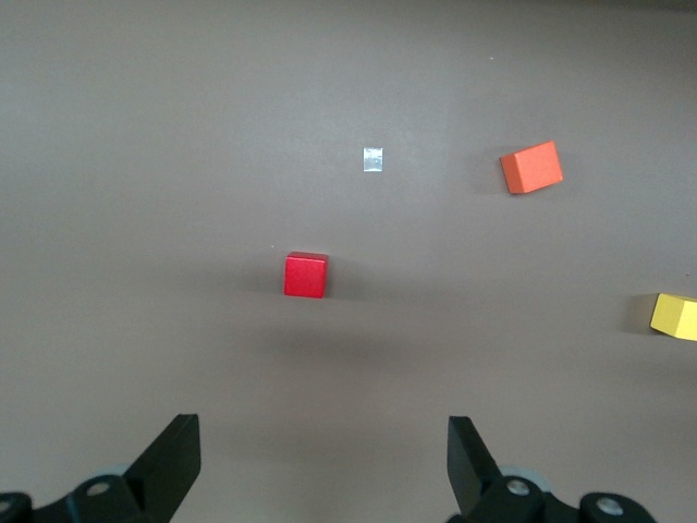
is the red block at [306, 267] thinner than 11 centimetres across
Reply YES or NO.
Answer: YES
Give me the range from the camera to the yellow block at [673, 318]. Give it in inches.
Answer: 21.4
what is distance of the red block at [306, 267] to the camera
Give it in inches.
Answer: 20.2
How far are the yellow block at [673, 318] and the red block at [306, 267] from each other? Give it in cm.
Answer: 47.8
